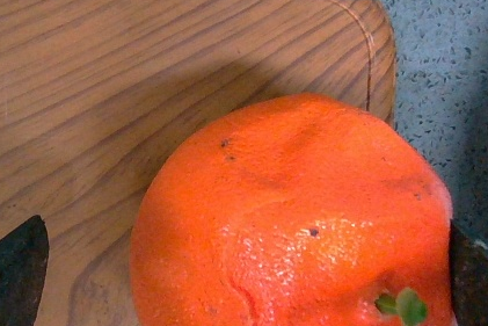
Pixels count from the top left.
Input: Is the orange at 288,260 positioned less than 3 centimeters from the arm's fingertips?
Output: yes
